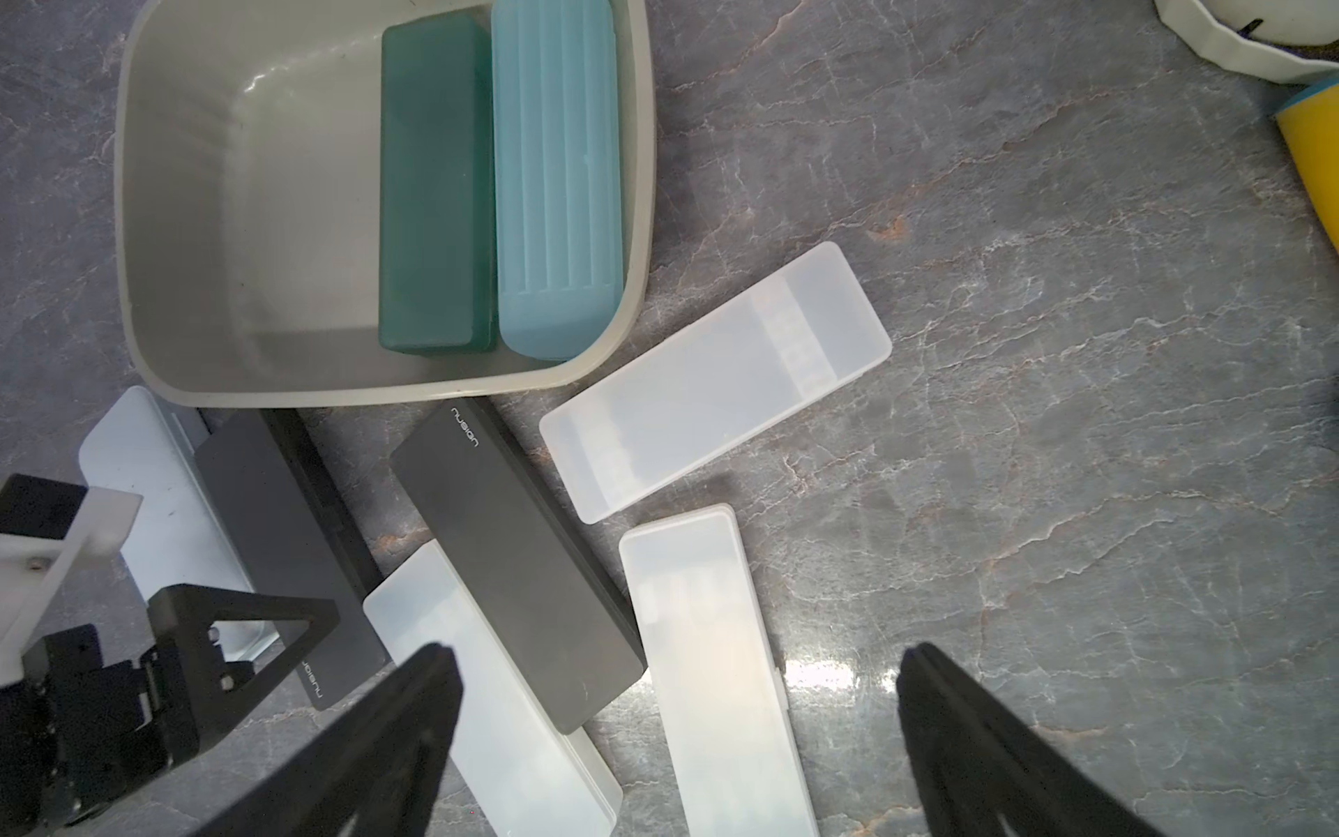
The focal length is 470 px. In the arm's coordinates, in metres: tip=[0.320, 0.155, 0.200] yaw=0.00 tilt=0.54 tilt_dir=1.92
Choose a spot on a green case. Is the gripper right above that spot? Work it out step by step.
Green case: at (439, 224)
Going straight down, the gripper lands at: (732, 521)
Offset right in the picture ≈ -0.178 m
Offset up in the picture ≈ 0.162 m
Picture right, in the arm's axes = (cos(yaw), sin(yaw)) = (cos(0.00), sin(0.00)) = (1.000, 0.000)
Picture up, in the arm's axes = (-sin(yaw), cos(yaw)) = (0.000, 1.000)
Move = offset right * picture right + offset up * picture up = -0.178 * (1.000, 0.000) + 0.162 * (0.000, 1.000) = (-0.178, 0.162) m
Target = tip + move = (0.320, 0.155) + (-0.178, 0.162) = (0.142, 0.317) m
Distance to move = sqrt((-0.178)^2 + 0.162^2) = 0.241 m
Lined up (within 0.02 m)? 0.241 >= 0.02, so no
